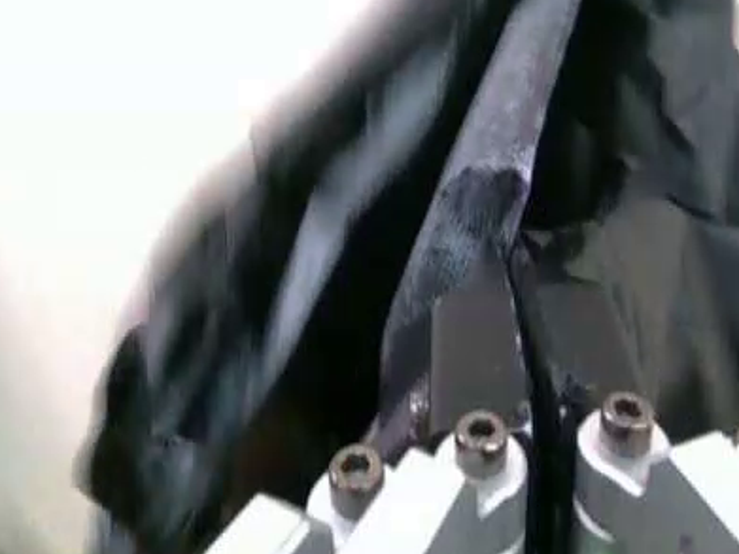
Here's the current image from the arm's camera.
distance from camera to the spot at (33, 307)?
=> roughly 569 mm
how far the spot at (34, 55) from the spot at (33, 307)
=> roughly 163 mm
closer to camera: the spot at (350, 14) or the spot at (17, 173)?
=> the spot at (350, 14)
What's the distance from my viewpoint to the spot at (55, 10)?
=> roughly 493 mm
